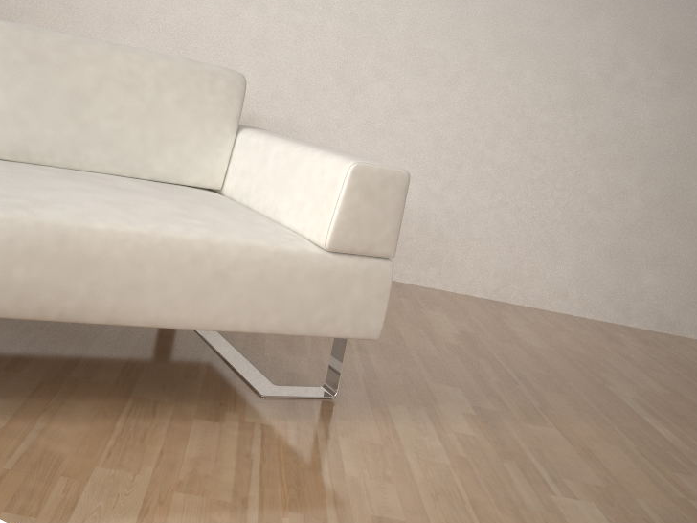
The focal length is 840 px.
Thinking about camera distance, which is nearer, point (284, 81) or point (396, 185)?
point (396, 185)

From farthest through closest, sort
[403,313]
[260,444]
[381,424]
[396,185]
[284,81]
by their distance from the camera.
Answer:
[284,81] > [403,313] > [381,424] > [396,185] > [260,444]

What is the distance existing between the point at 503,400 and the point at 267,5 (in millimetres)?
1965

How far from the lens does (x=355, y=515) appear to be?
156 centimetres

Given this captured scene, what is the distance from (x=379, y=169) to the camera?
1851 mm

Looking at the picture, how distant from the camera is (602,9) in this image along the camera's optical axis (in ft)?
11.9

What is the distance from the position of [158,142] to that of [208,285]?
0.65m

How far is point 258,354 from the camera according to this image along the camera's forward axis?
2315 millimetres

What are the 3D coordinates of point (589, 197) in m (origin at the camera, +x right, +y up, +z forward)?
(1.05, 0.28, 3.76)

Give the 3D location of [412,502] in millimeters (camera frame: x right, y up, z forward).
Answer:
(113, -430, 1667)

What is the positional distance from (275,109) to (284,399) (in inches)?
71.8

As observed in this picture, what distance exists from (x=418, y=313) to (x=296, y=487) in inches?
65.5

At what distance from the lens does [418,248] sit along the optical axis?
12.3ft

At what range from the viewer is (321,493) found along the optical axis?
5.29 feet

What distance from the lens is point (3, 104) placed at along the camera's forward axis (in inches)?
78.5

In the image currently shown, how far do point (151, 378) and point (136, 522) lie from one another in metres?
0.62

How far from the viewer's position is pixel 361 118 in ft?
11.8

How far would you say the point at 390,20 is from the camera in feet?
11.6

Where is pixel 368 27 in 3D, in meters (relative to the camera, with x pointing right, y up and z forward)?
(0.09, 1.00, 3.54)

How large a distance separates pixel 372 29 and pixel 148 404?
7.27 feet

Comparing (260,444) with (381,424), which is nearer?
(260,444)

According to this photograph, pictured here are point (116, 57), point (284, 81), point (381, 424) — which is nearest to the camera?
point (381, 424)

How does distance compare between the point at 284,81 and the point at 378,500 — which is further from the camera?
the point at 284,81
